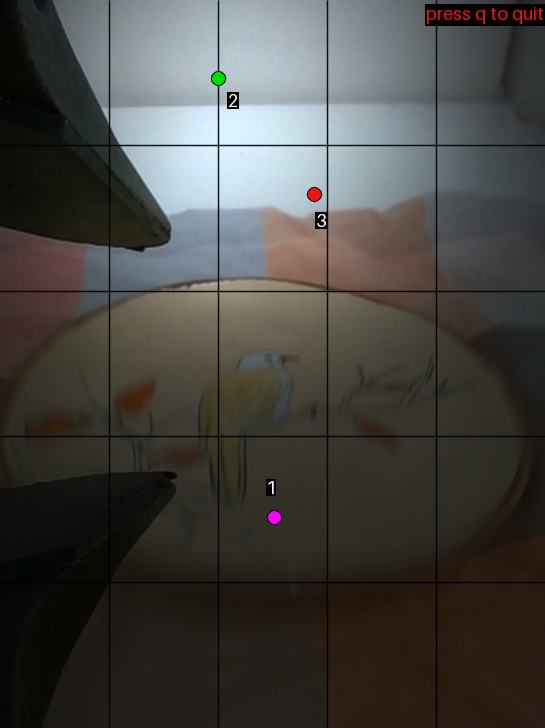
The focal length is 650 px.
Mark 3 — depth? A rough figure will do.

48 centimeters.

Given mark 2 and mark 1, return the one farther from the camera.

Mark 2.

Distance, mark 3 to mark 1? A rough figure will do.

31 centimeters.

